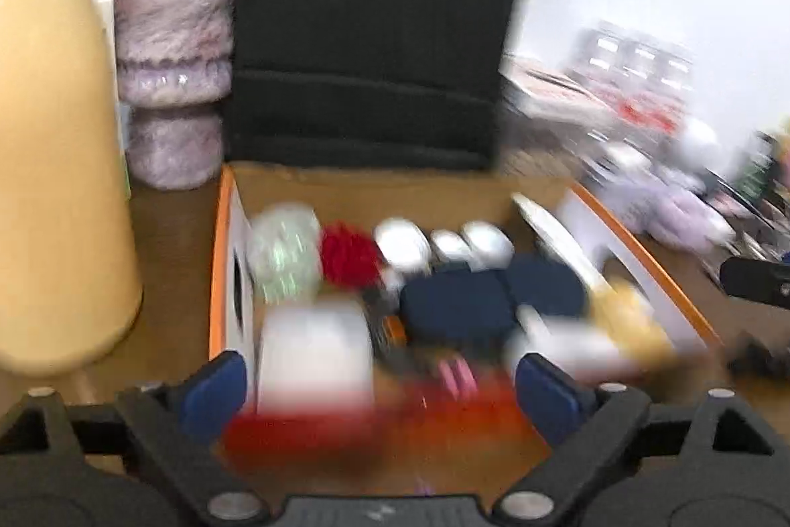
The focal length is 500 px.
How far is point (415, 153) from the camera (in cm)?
47.2
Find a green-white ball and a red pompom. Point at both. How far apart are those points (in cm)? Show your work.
Green-white ball: pixel (285, 257), depth: about 33.0 cm
Red pompom: pixel (346, 255), depth: about 36.0 cm
Offset across the image: about 3.9 cm
Depth offset = 36.0 - 33.0 = 3.0 cm
Straight-line distance = sqrt(offset across the image^2 + depth offset^2) = sqrt(3.9^2 + 3.0^2) = 4.9 cm
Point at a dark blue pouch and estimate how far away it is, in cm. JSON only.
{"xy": [462, 308], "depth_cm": 31.9}
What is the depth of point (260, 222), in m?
0.344
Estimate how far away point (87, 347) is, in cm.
27.2
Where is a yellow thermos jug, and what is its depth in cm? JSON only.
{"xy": [21, 133], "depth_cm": 18.9}
